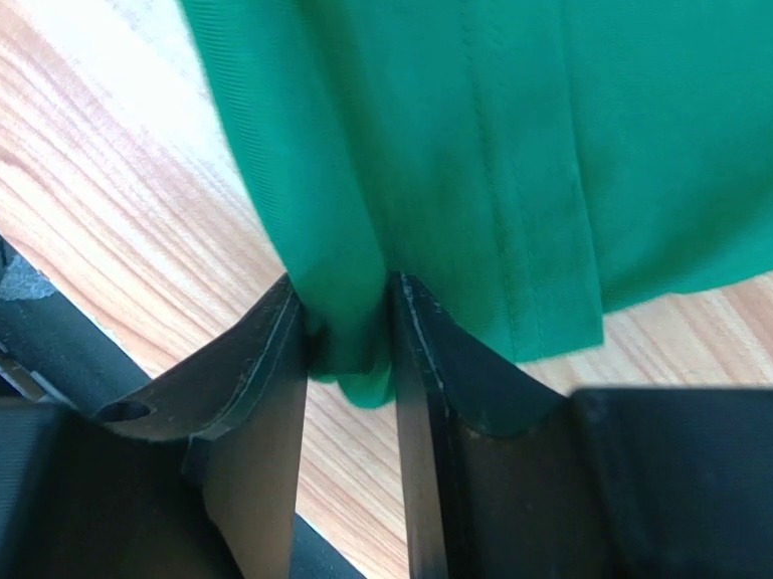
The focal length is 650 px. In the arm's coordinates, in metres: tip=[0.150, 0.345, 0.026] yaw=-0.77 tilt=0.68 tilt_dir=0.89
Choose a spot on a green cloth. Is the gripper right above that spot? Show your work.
Green cloth: at (607, 77)
Going straight down, the gripper lands at: (349, 289)
Gap right in the image ≈ 0.057 m
Gap up in the image ≈ 0.047 m
Image right, in the arm's axes = (cos(yaw), sin(yaw)) = (cos(-0.77), sin(-0.77)) = (0.718, -0.696)
Image up, in the arm's axes = (-sin(yaw), cos(yaw)) = (0.696, 0.718)
Move = gap right × image right + gap up × image up = 0.057 × (0.718, -0.696) + 0.047 × (0.696, 0.718) = (0.074, -0.006) m
New position = tip + move = (0.150, 0.345) + (0.074, -0.006) = (0.224, 0.339) m
Length of the move = √(0.074² + (-0.006)²) = 0.074 m
Lined up (within 0.02 m)? 0.074 ≥ 0.02, so no
